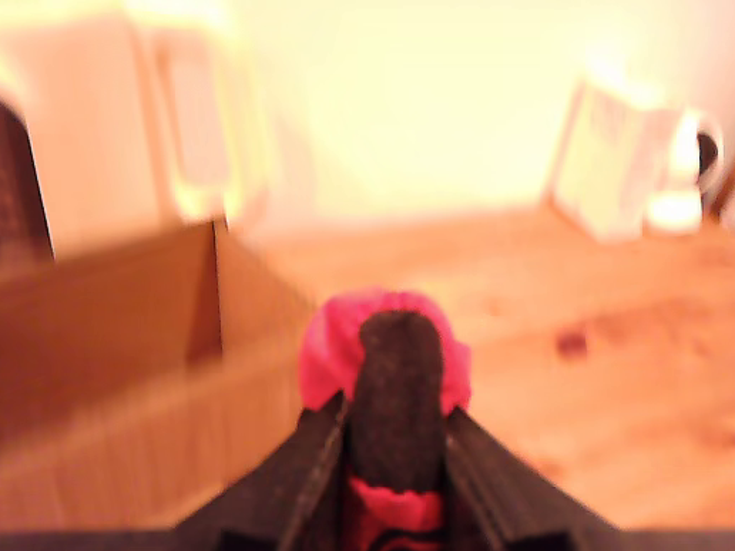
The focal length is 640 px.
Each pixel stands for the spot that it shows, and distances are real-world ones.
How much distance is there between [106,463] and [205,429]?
0.127ft

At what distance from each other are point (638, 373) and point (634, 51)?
1.087 ft

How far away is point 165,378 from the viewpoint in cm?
37.0

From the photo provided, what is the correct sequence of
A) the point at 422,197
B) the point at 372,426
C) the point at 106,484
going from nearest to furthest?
1. the point at 372,426
2. the point at 106,484
3. the point at 422,197

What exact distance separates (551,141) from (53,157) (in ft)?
1.637

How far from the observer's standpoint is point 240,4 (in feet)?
1.606

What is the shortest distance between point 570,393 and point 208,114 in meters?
0.349

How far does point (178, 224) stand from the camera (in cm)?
33.2

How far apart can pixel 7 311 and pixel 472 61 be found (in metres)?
0.452

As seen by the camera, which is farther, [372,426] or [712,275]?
[712,275]

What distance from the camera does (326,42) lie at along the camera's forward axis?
1.742 feet

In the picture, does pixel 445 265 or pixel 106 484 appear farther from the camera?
pixel 445 265

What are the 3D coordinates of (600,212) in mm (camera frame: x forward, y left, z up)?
(672, -242, 65)

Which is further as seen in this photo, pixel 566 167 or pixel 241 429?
pixel 566 167

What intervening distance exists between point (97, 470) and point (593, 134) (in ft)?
1.881

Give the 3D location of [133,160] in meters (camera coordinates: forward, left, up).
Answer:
(0.382, 0.140, 0.069)

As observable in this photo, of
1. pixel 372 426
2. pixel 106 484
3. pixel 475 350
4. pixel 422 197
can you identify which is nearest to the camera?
pixel 372 426

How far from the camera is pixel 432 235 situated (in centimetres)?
69.2

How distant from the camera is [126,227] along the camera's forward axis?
0.397 m

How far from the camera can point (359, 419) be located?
10.1 cm

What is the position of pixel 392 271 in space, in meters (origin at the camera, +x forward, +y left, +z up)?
(0.650, -0.025, 0.004)

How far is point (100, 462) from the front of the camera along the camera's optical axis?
0.775 ft

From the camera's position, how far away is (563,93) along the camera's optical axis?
0.650 metres
